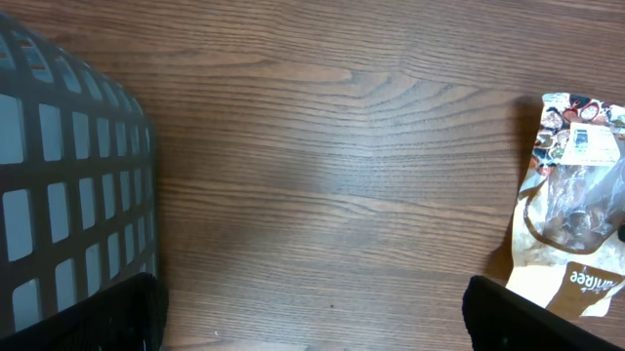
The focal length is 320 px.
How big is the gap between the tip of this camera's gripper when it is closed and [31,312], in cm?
11.8

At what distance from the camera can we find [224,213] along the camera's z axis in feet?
1.03

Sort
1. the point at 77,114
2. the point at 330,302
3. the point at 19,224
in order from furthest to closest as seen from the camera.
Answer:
the point at 330,302 → the point at 77,114 → the point at 19,224

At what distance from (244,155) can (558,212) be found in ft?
1.03

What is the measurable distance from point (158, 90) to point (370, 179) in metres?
0.22

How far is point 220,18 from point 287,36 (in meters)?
0.07

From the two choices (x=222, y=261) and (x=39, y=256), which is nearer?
(x=39, y=256)

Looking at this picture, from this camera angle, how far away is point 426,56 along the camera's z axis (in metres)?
0.31

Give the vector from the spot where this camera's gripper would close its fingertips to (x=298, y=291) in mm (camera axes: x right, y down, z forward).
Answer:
(-15, 84, 230)

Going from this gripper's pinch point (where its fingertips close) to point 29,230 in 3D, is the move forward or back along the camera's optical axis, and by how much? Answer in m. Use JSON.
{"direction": "forward", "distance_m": 0.030}

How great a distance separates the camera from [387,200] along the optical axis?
321 mm

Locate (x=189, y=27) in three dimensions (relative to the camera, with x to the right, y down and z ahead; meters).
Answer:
(-0.115, -0.139, 0.294)

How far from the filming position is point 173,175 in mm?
307

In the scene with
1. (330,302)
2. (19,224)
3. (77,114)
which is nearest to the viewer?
(19,224)

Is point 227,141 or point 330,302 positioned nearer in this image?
point 227,141

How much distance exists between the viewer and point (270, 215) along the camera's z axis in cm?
31.6

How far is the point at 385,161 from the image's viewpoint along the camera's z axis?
0.32 m

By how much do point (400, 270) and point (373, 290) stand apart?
0.04 m

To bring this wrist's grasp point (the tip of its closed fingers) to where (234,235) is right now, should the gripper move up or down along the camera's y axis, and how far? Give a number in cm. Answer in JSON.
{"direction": "down", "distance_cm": 2.5}

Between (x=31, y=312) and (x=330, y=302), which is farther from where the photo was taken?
(x=330, y=302)

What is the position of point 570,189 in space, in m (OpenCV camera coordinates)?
(0.250, 0.013, 0.306)

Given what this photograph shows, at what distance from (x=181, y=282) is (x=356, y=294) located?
17.9cm

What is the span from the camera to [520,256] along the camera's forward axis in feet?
1.05

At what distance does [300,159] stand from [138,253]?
159 millimetres

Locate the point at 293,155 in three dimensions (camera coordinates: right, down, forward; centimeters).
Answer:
(-2.0, -2.1, 31.1)

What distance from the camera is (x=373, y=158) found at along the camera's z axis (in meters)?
0.32

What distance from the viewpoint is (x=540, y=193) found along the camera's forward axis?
0.31 m
